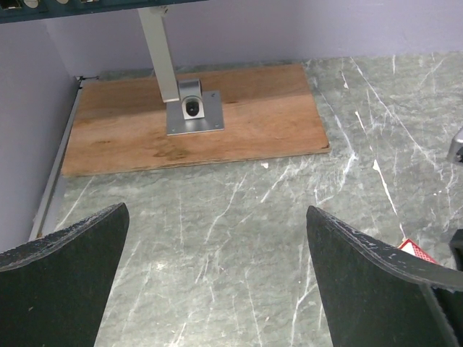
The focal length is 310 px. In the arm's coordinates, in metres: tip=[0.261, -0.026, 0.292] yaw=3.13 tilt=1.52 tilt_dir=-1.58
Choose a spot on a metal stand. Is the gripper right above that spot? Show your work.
Metal stand: pixel (192, 111)
Spot straight below the gripper: (229, 327)
Error right in the image ≈ -0.064 m
Error up in the image ≈ 0.316 m
Image right, in the arm's axes = (cos(yaw), sin(yaw)) = (cos(3.13), sin(3.13)) = (-1.000, 0.012)
Image up, in the arm's axes = (-sin(yaw), cos(yaw)) = (-0.012, -1.000)
Move = error right × image right + error up × image up = -0.064 × (-1.000, 0.012) + 0.316 × (-0.012, -1.000) = (0.060, -0.317) m
New position = tip + move = (0.261, -0.026) + (0.060, -0.317) = (0.321, -0.343) m
Length of the move = √(0.060² + (-0.317)²) = 0.323 m
Lined up (within 0.02 m)? 0.323 ≥ 0.02, so no
